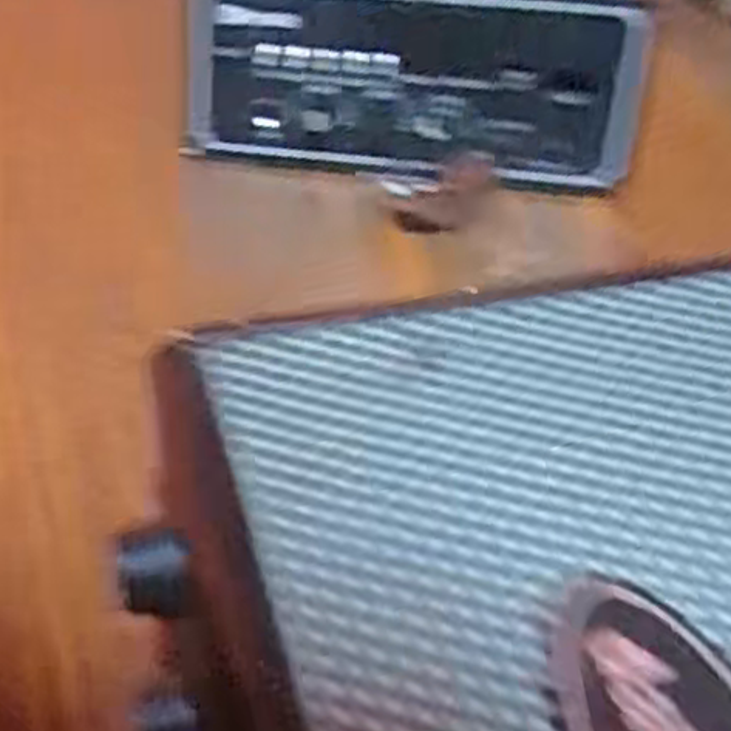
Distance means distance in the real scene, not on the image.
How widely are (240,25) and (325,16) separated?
0.092ft

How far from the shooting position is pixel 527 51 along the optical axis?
360 mm

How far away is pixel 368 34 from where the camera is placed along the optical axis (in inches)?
14.30

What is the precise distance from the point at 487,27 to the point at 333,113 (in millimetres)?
56

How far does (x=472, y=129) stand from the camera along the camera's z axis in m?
0.376

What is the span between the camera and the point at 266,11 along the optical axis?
366mm

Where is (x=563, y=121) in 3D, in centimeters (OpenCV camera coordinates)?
(6.2, -7.7, 37.3)

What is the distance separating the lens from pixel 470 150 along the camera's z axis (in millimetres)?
381

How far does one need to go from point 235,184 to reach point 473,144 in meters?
0.084

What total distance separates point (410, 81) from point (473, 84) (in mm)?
20

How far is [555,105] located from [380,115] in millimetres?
55

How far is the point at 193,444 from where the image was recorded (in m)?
0.188

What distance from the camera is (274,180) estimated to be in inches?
15.75

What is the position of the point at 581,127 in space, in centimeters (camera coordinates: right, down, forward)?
(6.8, -7.5, 37.5)

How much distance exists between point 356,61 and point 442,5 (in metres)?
0.033

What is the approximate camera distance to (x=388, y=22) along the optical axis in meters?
0.359

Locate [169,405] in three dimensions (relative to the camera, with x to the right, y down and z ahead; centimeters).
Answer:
(-3.2, 0.7, 18.8)

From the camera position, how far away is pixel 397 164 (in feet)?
1.272

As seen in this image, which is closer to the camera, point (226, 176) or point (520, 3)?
point (520, 3)
